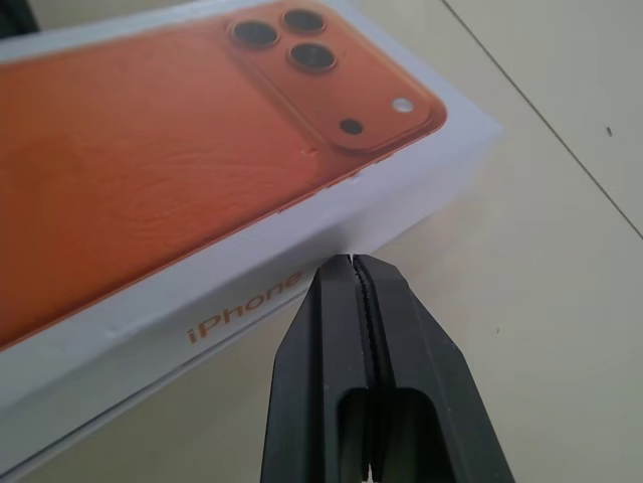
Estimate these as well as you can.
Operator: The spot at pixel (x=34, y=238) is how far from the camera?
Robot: About 8.0 cm.
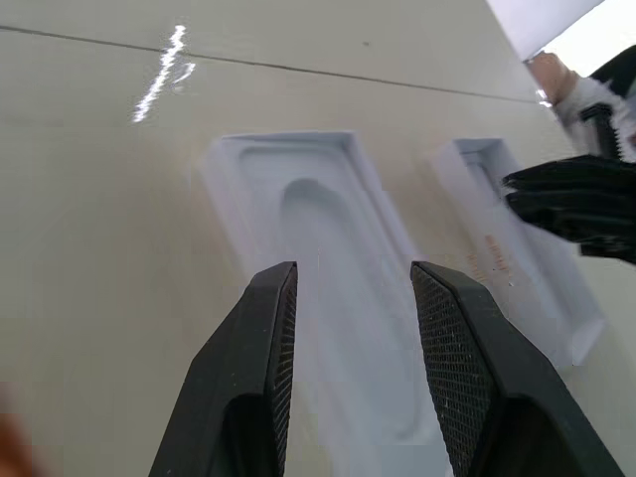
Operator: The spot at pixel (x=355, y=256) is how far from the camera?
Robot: About 21.6 cm.
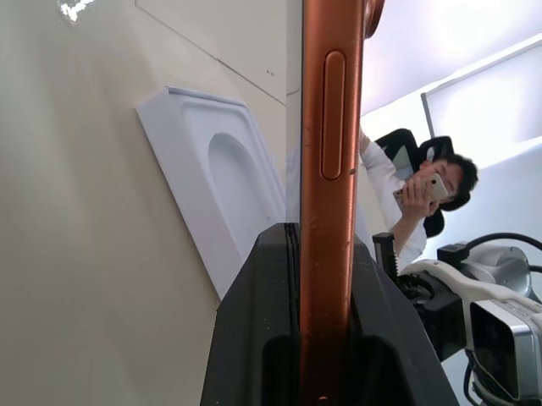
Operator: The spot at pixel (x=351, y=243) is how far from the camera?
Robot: About 6.0 cm.
